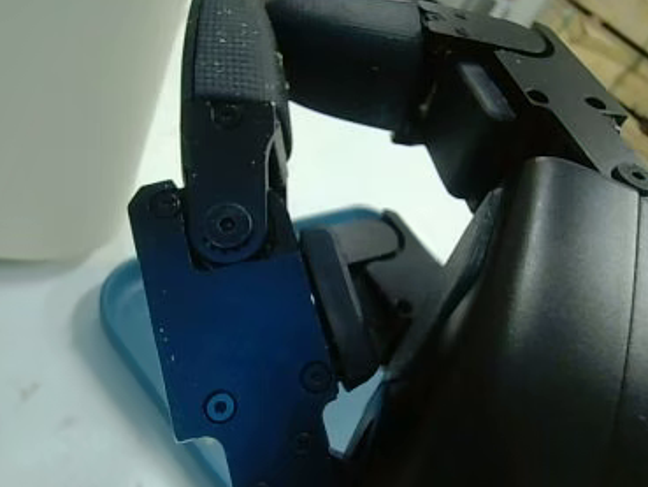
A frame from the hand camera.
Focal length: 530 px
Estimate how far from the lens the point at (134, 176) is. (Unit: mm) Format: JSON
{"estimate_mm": 235}
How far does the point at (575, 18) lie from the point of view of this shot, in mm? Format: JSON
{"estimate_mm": 2579}
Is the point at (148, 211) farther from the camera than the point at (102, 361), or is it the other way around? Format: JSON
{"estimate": "point at (102, 361)"}
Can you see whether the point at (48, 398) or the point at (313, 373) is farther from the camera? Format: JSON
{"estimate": "point at (48, 398)"}
